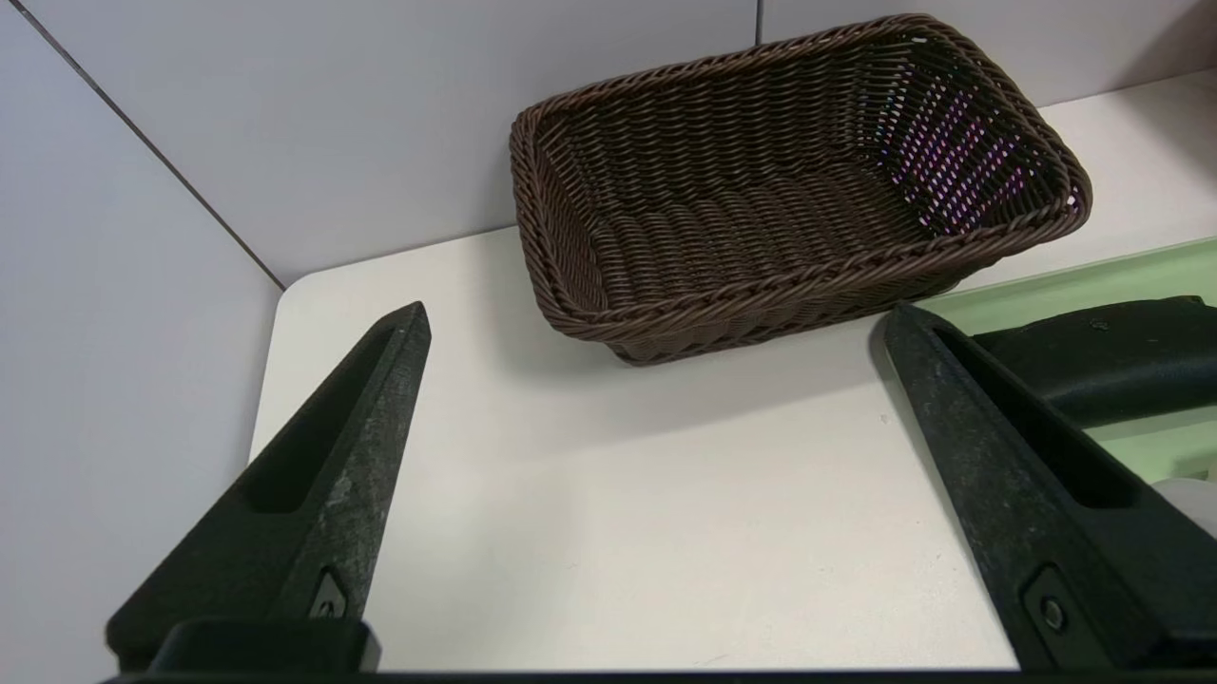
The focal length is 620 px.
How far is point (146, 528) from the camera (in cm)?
33.8
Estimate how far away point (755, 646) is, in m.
0.31
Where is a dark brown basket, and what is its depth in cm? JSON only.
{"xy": [771, 188], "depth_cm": 46.7}
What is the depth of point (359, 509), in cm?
8.4
